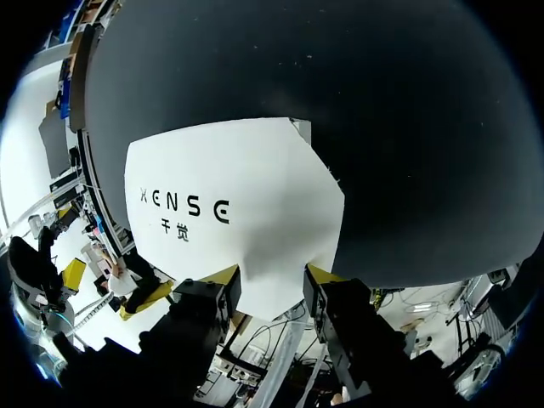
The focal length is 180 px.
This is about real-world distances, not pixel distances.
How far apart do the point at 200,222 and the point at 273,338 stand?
2.21 m

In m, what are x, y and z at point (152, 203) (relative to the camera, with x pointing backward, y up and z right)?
(-0.148, 0.001, -0.120)

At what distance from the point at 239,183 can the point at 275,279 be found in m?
0.07

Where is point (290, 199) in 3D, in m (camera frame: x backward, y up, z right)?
(-0.101, 0.003, 0.009)

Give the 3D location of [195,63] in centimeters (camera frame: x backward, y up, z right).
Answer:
(-12.6, 14.3, -7.9)

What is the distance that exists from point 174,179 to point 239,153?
6.6cm

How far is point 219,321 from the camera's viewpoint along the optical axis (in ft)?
0.21

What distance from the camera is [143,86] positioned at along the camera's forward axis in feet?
0.53

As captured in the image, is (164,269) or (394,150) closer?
(394,150)

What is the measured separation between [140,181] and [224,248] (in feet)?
0.42

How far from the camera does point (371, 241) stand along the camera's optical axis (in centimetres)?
13.6

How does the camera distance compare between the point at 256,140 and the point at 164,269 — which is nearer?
the point at 256,140

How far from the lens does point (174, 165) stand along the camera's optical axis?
0.416 ft

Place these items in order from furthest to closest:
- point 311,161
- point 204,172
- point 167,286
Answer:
point 167,286 > point 204,172 > point 311,161

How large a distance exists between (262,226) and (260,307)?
0.221ft

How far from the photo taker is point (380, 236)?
5.15 inches

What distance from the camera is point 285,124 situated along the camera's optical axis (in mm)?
92

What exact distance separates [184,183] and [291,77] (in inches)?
4.46

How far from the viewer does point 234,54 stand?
0.11 m

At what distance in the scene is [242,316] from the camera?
1.22 m

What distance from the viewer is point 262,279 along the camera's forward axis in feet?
0.38

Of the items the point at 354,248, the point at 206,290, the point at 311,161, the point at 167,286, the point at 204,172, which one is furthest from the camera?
the point at 167,286
